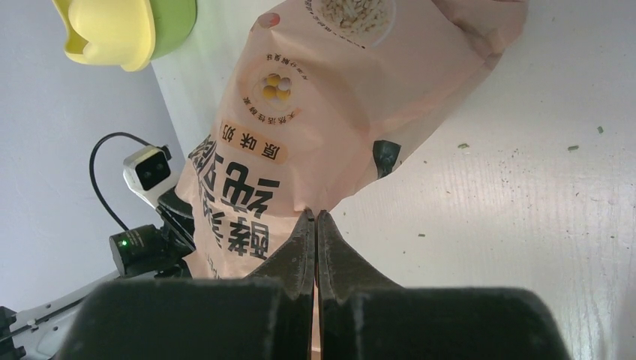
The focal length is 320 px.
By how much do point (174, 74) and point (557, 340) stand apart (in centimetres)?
74.7

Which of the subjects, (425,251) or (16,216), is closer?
(425,251)

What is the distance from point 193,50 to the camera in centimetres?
54.4

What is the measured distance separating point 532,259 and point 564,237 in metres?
0.03

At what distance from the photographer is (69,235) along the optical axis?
74.3cm

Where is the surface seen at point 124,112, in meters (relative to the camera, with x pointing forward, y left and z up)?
(0.782, 0.480, 0.166)

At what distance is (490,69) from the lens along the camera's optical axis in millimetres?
195

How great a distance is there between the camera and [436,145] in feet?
0.82

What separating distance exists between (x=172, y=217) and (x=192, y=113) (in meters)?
0.34

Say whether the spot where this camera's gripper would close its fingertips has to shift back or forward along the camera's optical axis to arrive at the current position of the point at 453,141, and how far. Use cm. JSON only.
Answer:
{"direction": "forward", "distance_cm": 8.8}

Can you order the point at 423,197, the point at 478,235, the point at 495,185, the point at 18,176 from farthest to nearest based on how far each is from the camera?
the point at 18,176
the point at 423,197
the point at 478,235
the point at 495,185

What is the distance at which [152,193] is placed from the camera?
0.40 m

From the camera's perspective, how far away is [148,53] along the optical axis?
464 mm

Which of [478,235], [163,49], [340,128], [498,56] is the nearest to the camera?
[340,128]

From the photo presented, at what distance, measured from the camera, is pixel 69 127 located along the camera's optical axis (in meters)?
0.72

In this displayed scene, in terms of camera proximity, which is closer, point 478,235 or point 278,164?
point 278,164

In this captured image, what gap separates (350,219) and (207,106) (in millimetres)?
365

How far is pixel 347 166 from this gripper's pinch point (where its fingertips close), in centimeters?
2.8

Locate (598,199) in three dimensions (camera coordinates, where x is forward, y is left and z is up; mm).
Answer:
(181, -157, -11)

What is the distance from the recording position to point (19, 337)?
407mm

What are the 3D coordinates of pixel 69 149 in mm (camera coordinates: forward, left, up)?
(725, 570, 69)

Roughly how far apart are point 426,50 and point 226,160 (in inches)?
4.63

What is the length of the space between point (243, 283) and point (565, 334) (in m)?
0.28

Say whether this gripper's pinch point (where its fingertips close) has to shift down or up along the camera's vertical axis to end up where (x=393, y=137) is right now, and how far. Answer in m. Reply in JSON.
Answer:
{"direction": "up", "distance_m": 0.038}

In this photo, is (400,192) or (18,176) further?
(18,176)

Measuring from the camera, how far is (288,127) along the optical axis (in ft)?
0.51

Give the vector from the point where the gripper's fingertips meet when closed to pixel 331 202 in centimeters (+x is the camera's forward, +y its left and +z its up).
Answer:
(0.3, -0.7, 0.7)
